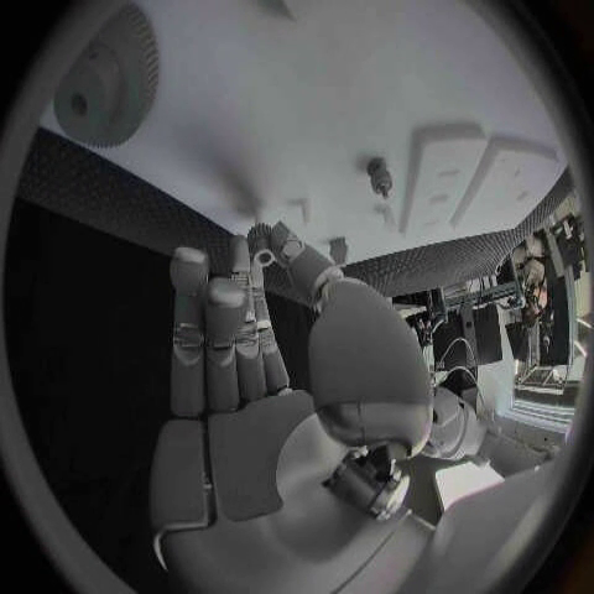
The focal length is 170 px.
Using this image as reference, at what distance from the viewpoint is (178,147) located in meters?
0.066

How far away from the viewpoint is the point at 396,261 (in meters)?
0.253

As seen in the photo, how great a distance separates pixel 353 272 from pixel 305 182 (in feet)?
0.715

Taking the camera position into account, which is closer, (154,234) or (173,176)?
(173,176)

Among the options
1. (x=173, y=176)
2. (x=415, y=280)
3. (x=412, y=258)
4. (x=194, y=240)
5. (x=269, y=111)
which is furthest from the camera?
(x=415, y=280)

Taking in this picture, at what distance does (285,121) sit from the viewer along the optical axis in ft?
0.218

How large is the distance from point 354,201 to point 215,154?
0.349 ft

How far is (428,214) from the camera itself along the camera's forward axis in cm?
12.2

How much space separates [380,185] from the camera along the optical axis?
0.086 meters

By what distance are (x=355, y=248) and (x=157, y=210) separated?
0.219 m

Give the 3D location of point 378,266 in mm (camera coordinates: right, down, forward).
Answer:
(153, -44, 273)

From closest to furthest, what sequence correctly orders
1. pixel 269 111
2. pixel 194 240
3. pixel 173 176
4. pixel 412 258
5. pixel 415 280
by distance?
pixel 269 111 < pixel 173 176 < pixel 194 240 < pixel 412 258 < pixel 415 280

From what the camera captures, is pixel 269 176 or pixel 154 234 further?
pixel 154 234

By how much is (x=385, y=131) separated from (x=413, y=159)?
0.028 m

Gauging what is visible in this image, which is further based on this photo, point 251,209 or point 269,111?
point 251,209

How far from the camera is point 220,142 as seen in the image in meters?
0.071

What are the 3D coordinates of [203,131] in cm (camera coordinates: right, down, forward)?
(-4.7, -6.9, 6.3)

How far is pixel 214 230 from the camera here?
0.151 meters

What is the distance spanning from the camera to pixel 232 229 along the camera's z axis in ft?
0.481

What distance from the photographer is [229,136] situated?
0.228 feet

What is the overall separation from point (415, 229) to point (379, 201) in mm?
68

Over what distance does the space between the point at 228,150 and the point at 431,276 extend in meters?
0.472

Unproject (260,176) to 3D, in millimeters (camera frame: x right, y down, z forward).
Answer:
(-21, -64, 98)
